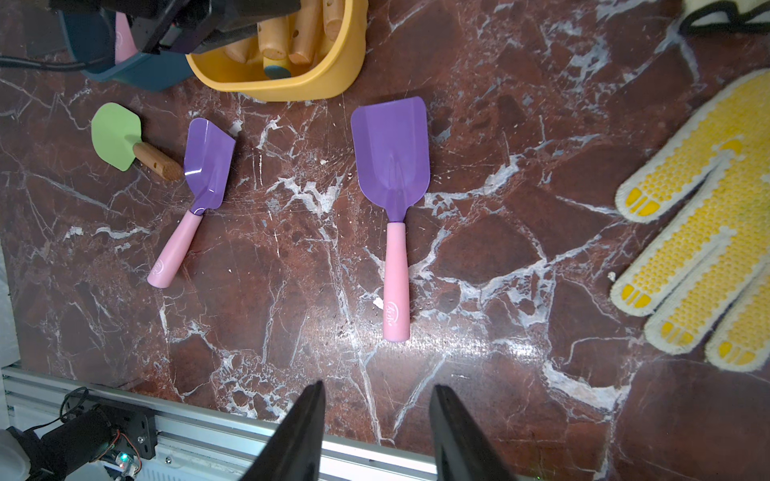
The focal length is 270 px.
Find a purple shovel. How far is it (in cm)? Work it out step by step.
Pixel: (209, 144)
Edges: (175, 274), (216, 127)
Span in the image = sqrt((216 - 175)^2 + (274 - 127)^2) = 153 px
Physical span: about 17.9 cm
Distance = focal length * physical span / span in the image = 270 * 17.9 / 153 = 31.6 cm
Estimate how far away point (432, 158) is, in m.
0.25
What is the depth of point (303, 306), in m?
0.31
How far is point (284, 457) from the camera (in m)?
0.06
